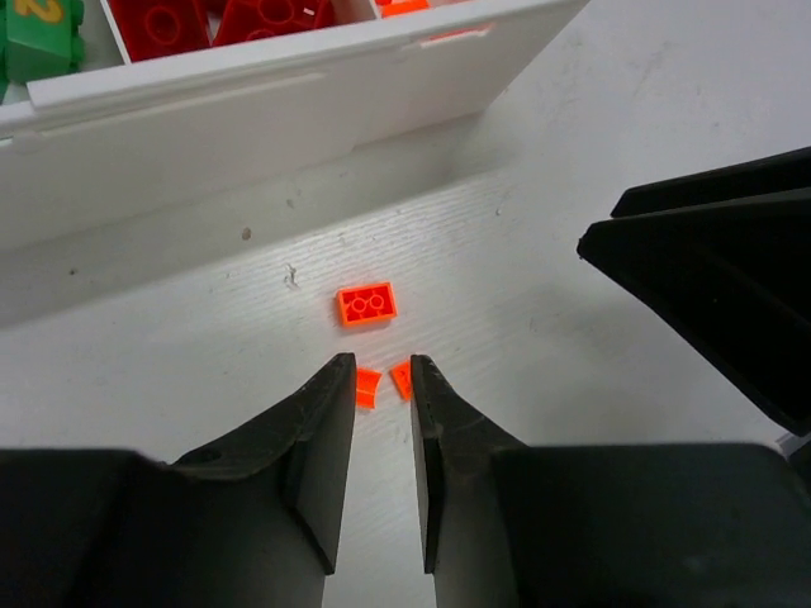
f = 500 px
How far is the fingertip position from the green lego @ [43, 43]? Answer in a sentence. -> The straight-line distance between the gripper tips and the green lego @ [43, 43] is 6.8 in.
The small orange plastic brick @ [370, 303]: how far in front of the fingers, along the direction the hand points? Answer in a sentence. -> The remaining forward travel before the fingers are even with the small orange plastic brick @ [370, 303] is 2.3 in.
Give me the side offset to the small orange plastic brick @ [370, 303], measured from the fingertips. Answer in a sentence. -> The horizontal offset in the image from the tool tip to the small orange plastic brick @ [370, 303] is 0.4 in to the left.
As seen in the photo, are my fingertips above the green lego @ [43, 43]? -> No.
